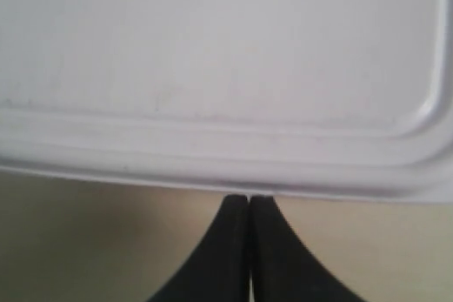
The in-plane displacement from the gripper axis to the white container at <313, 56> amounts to 2.5 cm to the right and 3.6 cm up.
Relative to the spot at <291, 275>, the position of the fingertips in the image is higher.
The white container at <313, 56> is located 6.9 cm from the end effector's fingertips.
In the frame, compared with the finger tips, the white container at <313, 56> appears higher.
